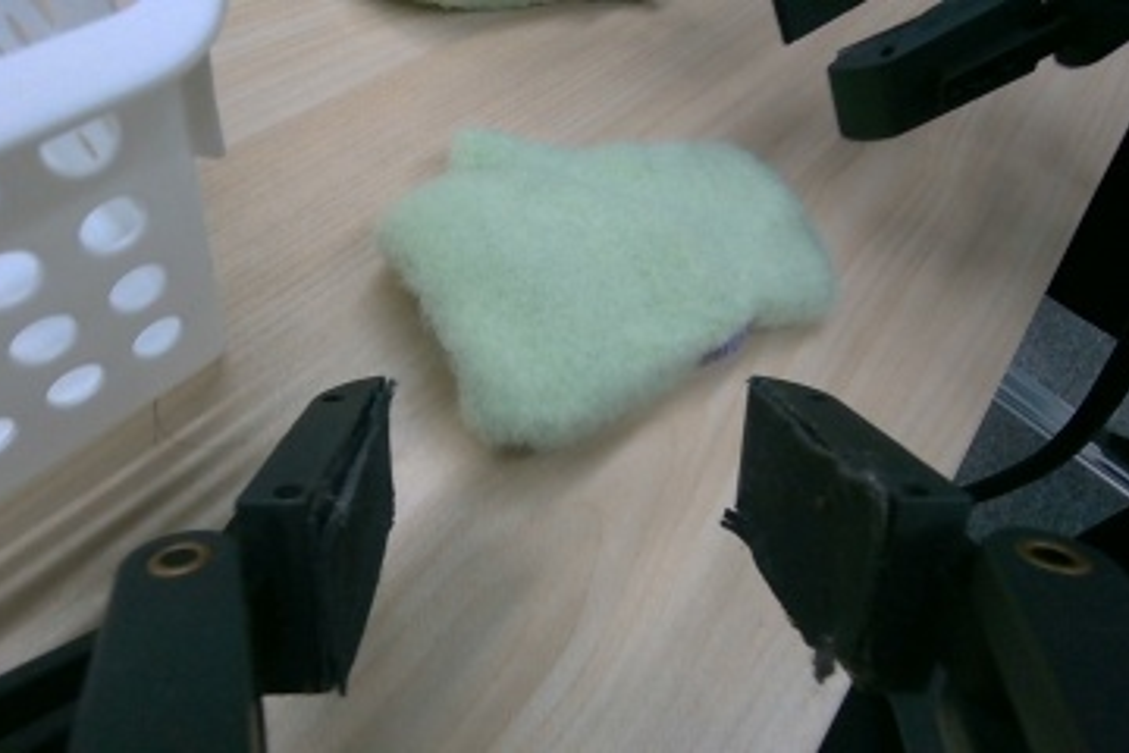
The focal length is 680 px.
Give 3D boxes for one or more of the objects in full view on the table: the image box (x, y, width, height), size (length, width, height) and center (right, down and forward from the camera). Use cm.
1. light green fuzzy cloth: [379, 132, 455, 317]; [10.6, 8.8, 2.3]; [0.9, -3.4, 17.1] cm

